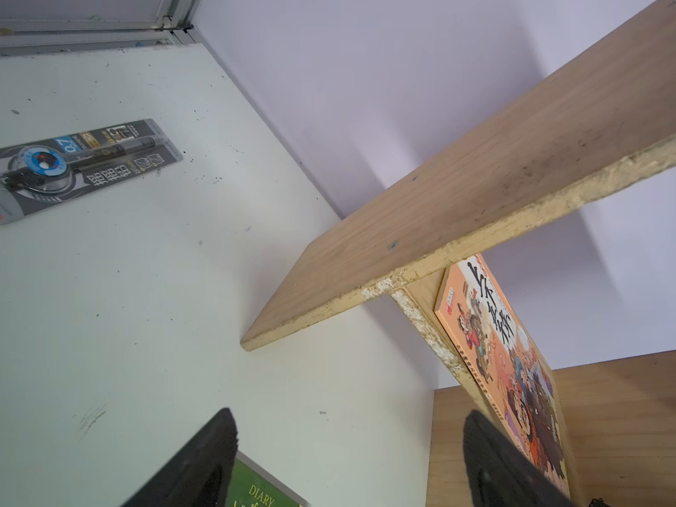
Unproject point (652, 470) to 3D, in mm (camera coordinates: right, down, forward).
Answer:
(361, 232, 302)

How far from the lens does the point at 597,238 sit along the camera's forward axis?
0.471 m

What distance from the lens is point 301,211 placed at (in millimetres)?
499

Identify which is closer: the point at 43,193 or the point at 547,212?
the point at 547,212

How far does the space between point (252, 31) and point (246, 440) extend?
549 millimetres

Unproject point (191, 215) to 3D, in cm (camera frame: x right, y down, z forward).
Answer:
(-17.4, -4.2, 34.9)

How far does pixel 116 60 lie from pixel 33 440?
377 millimetres

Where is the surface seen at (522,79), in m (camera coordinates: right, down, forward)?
(0.263, -0.231, 0.396)

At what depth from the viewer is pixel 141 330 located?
0.269m

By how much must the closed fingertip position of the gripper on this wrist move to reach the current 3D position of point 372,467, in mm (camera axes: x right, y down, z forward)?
(45, 234, 303)

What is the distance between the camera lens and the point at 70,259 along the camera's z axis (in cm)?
25.4

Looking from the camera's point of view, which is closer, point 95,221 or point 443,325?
point 443,325

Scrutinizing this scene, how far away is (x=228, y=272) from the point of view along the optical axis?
35.4 centimetres

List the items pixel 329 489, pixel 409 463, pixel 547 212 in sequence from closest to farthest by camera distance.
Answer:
pixel 547 212
pixel 329 489
pixel 409 463

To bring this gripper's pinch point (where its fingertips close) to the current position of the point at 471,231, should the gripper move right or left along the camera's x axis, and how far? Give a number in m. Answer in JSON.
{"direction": "right", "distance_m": 0.074}

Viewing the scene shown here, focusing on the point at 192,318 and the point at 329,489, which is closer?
the point at 192,318

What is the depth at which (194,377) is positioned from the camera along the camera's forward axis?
0.285 m

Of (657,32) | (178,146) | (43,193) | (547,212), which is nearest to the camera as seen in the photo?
(547,212)

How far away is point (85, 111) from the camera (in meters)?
0.311

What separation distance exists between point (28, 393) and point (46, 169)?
176 mm

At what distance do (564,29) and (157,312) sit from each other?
57.3cm

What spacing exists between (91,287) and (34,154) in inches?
4.75

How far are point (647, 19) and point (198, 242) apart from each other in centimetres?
44.4

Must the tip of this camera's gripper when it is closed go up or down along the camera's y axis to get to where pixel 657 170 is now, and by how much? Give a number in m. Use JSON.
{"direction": "up", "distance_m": 0.087}

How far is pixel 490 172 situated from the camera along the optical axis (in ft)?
0.665

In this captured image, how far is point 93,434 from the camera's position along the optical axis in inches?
8.72

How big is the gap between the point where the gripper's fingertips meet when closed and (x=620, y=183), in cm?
15.4
